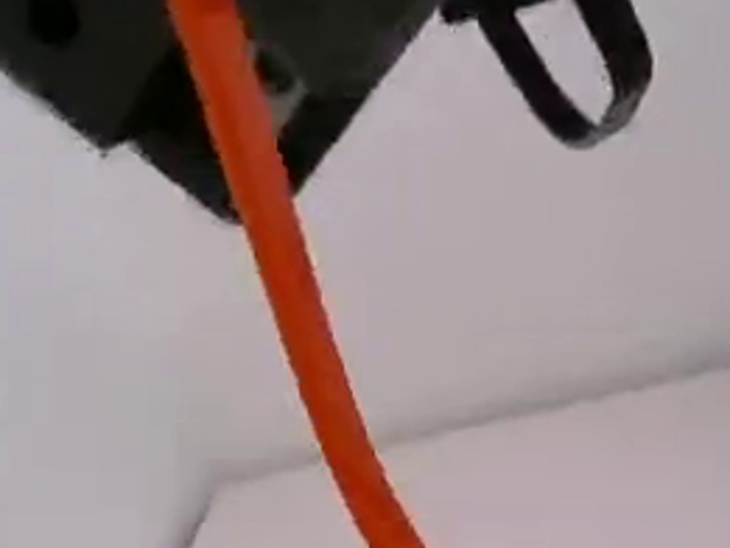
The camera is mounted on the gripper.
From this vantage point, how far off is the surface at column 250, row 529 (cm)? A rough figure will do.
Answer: 91 centimetres.
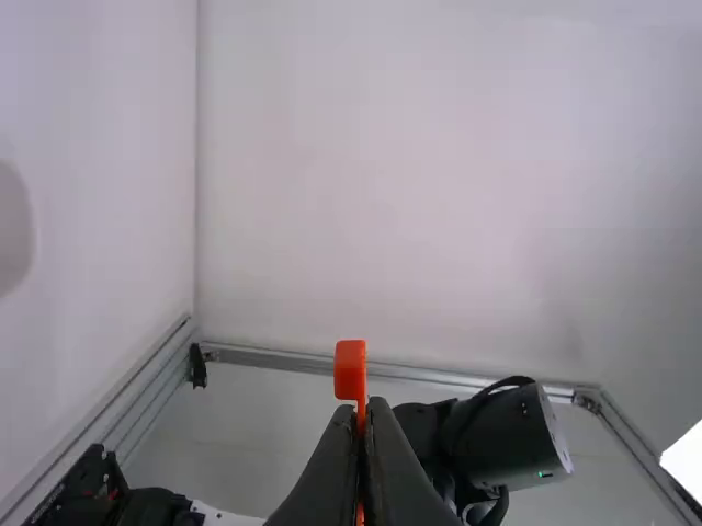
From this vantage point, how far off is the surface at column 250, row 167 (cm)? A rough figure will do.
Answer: 91 centimetres.
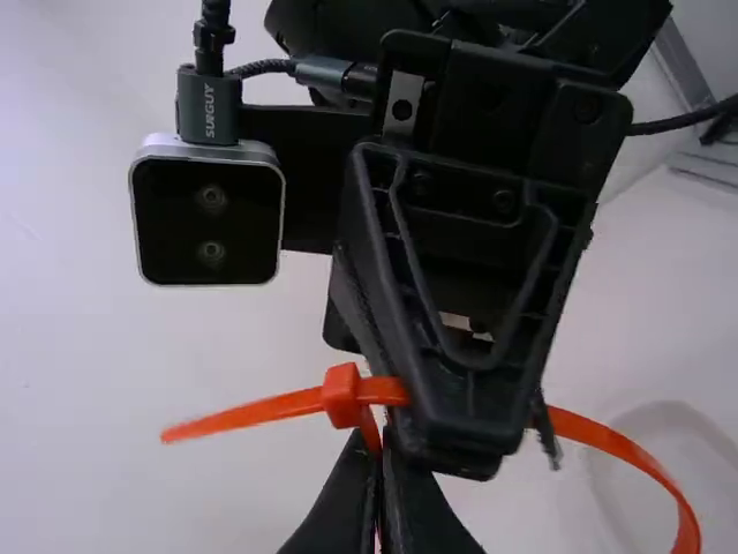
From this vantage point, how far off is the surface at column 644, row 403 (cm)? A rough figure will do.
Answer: 52 centimetres.
